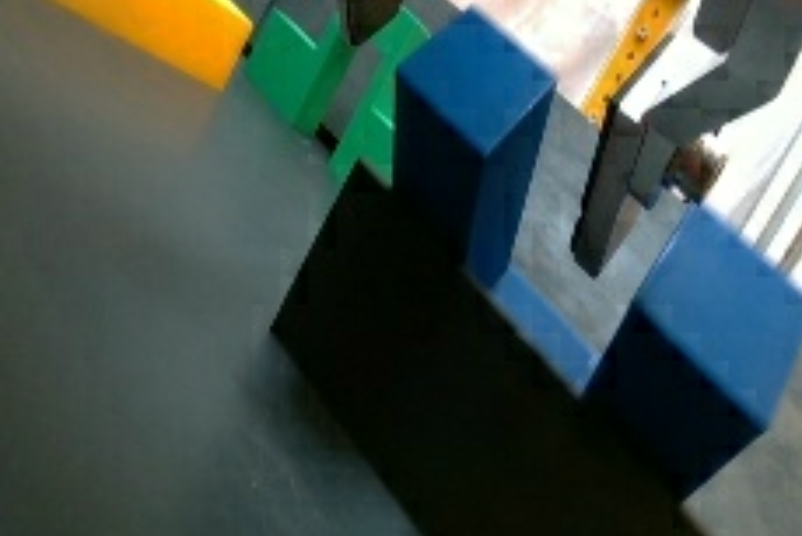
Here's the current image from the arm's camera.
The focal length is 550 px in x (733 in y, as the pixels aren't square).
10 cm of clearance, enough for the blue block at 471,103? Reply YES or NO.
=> YES
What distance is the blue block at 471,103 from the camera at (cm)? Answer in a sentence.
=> Seen from the camera, the blue block at 471,103 lies at a depth of 13.2 cm.
